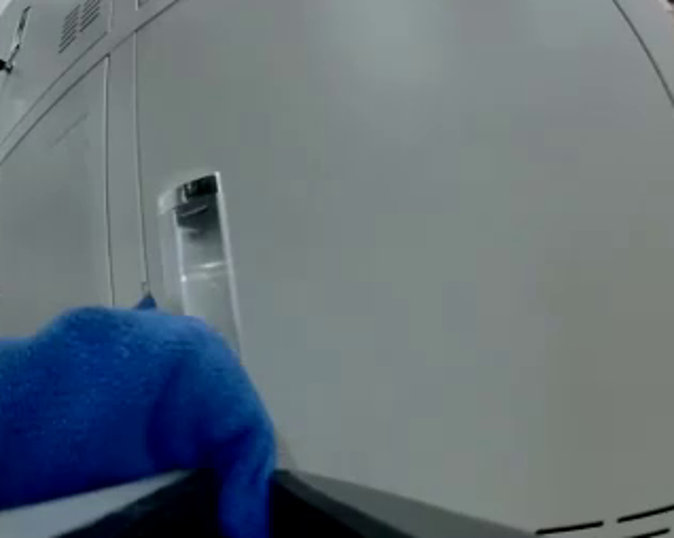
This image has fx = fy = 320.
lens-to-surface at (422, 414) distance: 12.1 centimetres
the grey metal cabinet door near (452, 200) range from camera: 12.7 centimetres
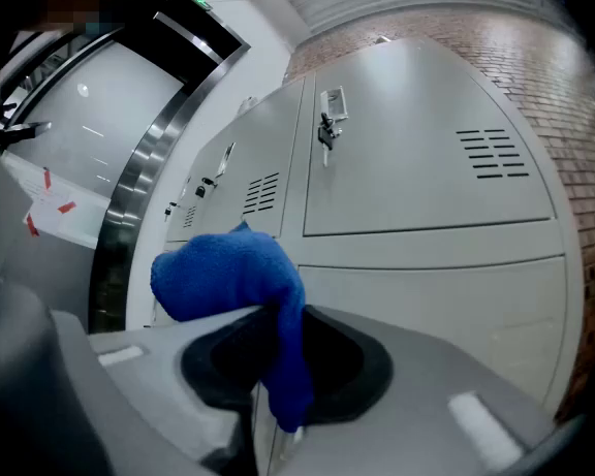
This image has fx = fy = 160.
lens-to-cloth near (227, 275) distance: 9.1 centimetres
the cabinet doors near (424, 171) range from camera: 11.6 centimetres
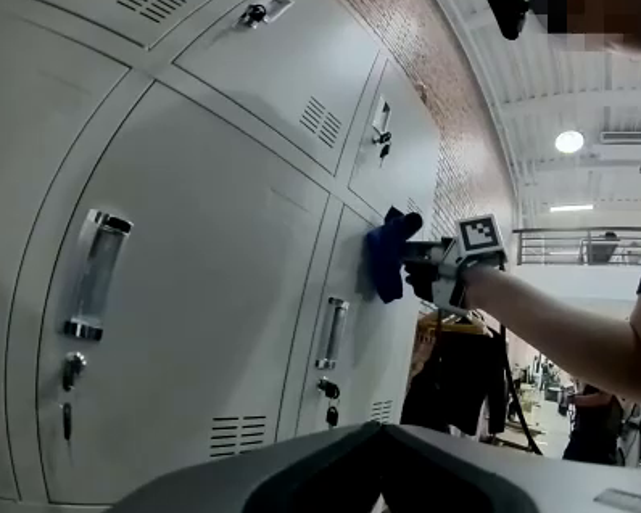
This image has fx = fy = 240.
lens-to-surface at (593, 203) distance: 318.8 centimetres
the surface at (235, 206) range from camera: 27.8 centimetres
